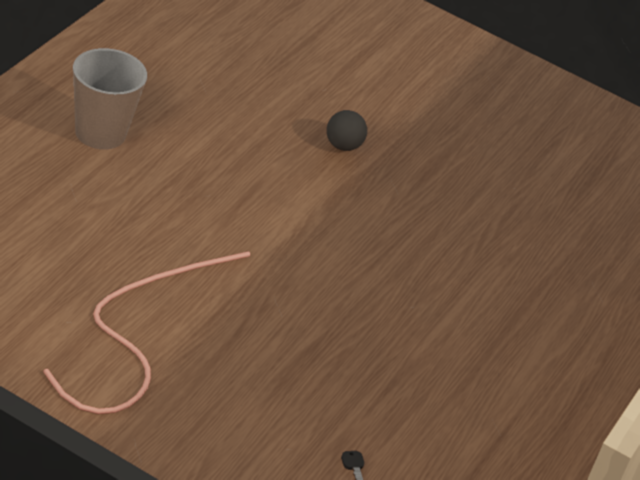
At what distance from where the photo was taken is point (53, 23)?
343.2 centimetres

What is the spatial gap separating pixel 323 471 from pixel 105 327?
24.3 centimetres

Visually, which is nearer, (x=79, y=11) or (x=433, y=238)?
(x=433, y=238)

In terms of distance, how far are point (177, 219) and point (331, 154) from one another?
8.13 inches

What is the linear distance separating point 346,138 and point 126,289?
12.68 inches

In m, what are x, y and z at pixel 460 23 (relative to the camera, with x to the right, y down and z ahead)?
(0.163, -0.251, 2.219)

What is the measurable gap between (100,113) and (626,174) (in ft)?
1.90

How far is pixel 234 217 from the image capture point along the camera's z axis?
1.89 metres

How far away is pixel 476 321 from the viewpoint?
184.5cm

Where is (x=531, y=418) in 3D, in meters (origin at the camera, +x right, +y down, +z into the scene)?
(0.195, 0.164, 1.761)

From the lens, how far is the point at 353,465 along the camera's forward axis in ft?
5.48

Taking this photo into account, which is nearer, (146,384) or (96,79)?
(146,384)

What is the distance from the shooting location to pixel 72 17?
3.46 metres

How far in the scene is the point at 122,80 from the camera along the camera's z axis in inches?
76.04

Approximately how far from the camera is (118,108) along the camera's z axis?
6.178 ft

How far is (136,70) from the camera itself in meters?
1.92

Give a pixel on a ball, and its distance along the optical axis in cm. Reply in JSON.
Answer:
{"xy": [346, 130], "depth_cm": 197.0}
